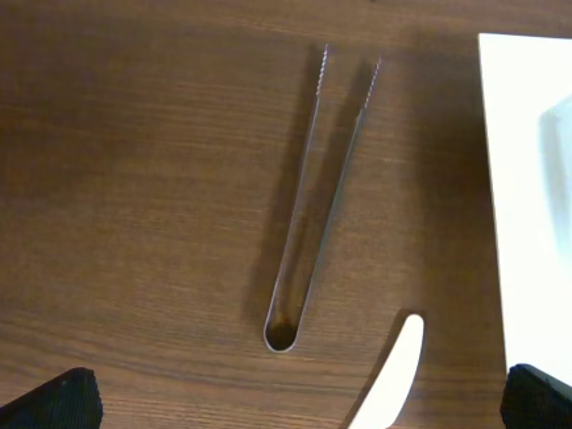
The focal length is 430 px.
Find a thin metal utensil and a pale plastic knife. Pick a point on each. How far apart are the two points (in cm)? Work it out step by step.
Thin metal utensil: pixel (281, 330), depth ≈ 28.3 cm
Pale plastic knife: pixel (384, 401), depth ≈ 27.2 cm
Offset across the image ≈ 7.9 cm
Depth offset = 28.3 − 27.2 = 1.1 cm
Total distance = √(offset across the image² + depth offset²) = √(7.9² + 1.1²) = 8.0 cm
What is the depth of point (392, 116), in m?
0.33
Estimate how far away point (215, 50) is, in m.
0.34
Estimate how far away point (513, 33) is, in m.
0.35
